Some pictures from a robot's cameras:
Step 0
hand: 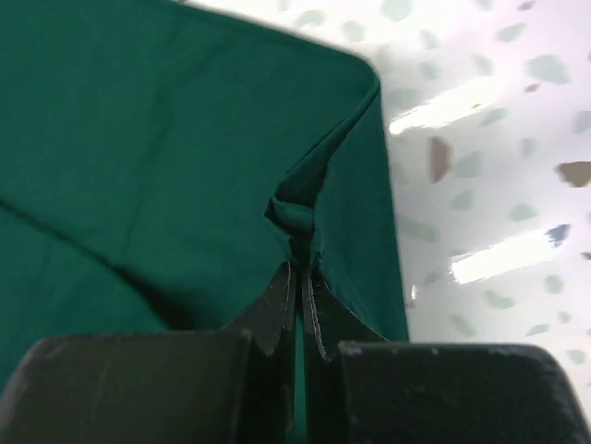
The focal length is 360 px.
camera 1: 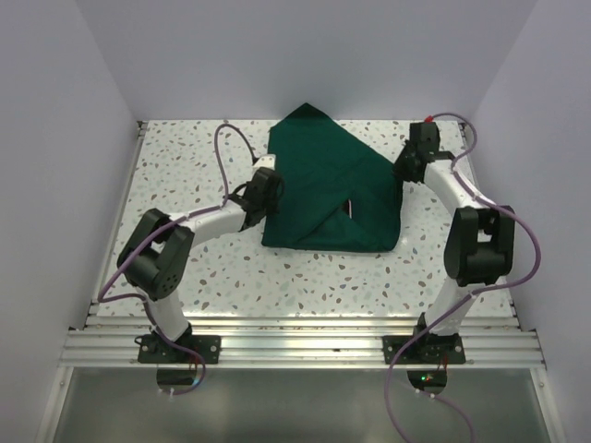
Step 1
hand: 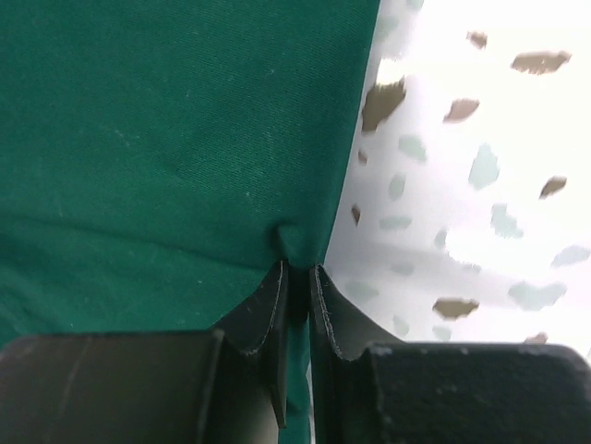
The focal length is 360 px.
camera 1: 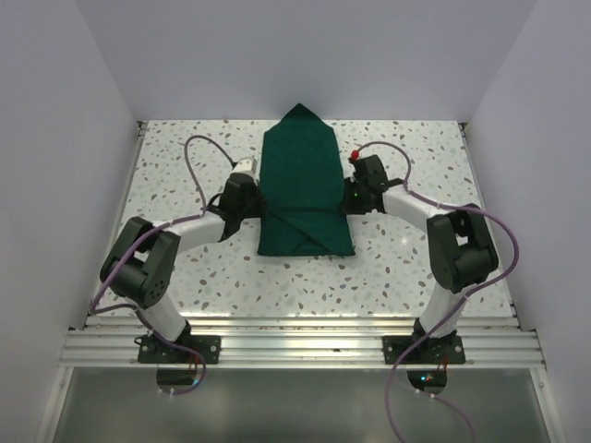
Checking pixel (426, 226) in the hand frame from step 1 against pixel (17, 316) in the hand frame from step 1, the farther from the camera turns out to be pixel (17, 316) in the hand frame from step 1.
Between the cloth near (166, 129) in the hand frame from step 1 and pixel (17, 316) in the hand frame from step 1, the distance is 15 cm.
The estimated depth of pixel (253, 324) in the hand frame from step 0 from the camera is 8 cm.
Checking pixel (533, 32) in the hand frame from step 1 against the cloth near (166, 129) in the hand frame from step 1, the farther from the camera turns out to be the cloth near (166, 129) in the hand frame from step 1.
